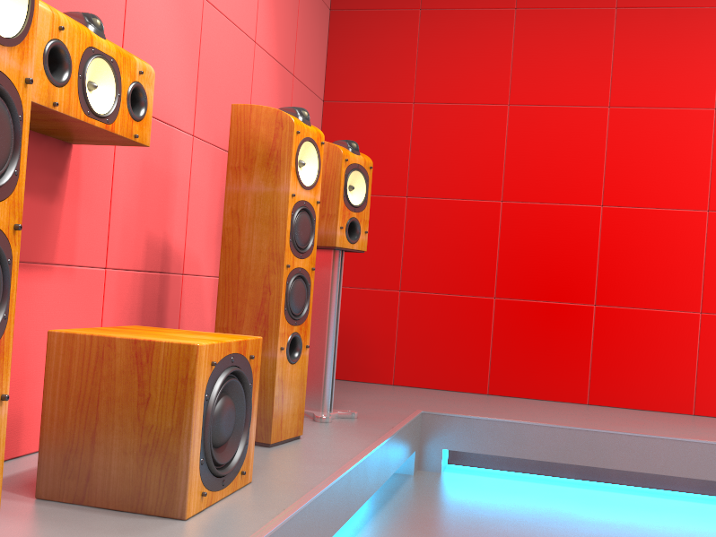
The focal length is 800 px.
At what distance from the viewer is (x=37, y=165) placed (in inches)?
80.9

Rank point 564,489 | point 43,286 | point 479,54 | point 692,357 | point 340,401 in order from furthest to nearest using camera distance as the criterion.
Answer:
point 479,54
point 692,357
point 340,401
point 564,489
point 43,286

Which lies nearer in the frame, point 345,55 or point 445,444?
point 445,444

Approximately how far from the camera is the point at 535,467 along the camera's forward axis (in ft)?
11.2

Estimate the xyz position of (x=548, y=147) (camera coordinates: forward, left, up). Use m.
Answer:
(4.05, -0.97, 0.62)

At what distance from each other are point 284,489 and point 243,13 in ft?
6.82

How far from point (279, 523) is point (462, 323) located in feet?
8.51

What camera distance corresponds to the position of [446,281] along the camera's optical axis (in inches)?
163

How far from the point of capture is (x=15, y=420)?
6.66ft

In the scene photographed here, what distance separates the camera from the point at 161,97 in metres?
2.65

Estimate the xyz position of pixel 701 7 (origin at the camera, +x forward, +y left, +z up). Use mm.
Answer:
(3899, -1688, 1283)

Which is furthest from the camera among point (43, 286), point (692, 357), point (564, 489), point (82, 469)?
point (692, 357)

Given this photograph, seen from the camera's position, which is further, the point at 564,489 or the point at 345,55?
the point at 345,55

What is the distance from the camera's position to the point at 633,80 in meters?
3.96

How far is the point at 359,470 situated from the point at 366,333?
1959 mm

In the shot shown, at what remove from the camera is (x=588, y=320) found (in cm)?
396

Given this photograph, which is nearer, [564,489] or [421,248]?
[564,489]

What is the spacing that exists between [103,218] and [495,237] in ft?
7.42

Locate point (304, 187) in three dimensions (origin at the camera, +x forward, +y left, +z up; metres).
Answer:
(2.47, 0.16, 0.25)

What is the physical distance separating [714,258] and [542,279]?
0.83 metres

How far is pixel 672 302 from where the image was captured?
3864mm

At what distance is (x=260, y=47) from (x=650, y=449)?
7.60 ft

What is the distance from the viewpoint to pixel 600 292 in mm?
3952
